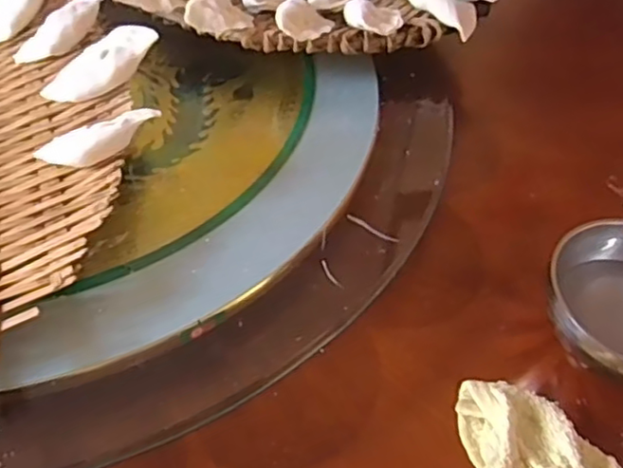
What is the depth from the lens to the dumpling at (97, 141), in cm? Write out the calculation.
Edge pixels: (35, 158), (161, 112)
Actual span parallel to the image plane ≈ 7.9 cm
Span in the image = √((161 - 35)² + (158 - 112)²) = 134 px
Focal length ≈ 640 px
Distance = focal length · actual span / span in the image = 640 · 7.9 / 134 = 37.7 cm
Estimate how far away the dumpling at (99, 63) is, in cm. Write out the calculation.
Edge pixels: (47, 100), (154, 29)
Actual span parallel to the image plane ≈ 8.4 cm
Span in the image = √((154 - 47)² + (100 - 29)²) = 128 px
Distance = focal length · actual span / span in the image = 640 · 8.4 / 128 = 42.0 cm
